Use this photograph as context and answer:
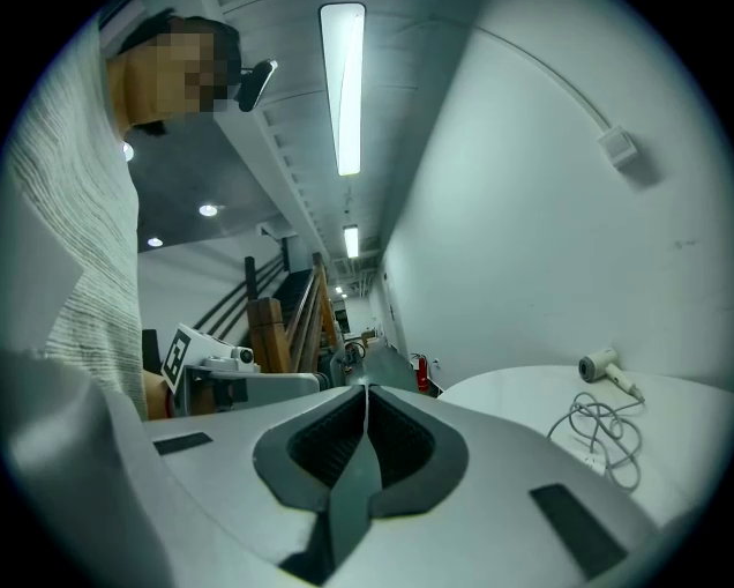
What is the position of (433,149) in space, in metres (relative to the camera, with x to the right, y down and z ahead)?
(0.437, -0.964, 0.920)

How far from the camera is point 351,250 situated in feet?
9.214

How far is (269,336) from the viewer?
2.886 ft

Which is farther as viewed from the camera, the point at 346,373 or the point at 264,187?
the point at 346,373

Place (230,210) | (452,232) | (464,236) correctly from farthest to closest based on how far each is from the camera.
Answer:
(230,210) > (452,232) > (464,236)

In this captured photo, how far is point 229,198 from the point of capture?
1832 mm

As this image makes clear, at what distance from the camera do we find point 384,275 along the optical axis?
328.9cm

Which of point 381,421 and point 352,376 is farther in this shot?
point 352,376

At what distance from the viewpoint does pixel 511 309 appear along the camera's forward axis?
65.0 cm

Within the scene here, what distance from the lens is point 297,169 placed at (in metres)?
1.380

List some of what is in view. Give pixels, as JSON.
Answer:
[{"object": "hair dryer", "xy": [604, 367]}]

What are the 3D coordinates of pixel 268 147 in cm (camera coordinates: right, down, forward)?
(-68.2, -101.2, 89.5)

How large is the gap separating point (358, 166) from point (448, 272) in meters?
1.043

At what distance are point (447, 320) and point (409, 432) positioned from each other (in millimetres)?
1390

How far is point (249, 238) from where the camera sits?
2901 mm

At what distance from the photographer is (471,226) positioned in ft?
2.694

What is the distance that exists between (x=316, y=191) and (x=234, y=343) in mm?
2317

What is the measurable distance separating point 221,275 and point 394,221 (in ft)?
8.329
